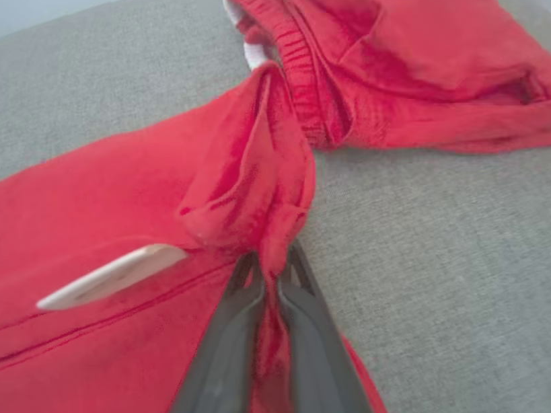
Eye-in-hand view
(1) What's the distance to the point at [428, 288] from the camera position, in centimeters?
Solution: About 13.5 cm.
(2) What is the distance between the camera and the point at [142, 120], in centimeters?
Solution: About 19.6 cm.
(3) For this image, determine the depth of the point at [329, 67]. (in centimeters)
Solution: About 14.2 cm.
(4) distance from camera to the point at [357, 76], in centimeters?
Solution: About 14.1 cm.
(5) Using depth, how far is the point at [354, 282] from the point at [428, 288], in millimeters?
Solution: About 31 mm.
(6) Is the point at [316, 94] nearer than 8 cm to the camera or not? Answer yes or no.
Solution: No.
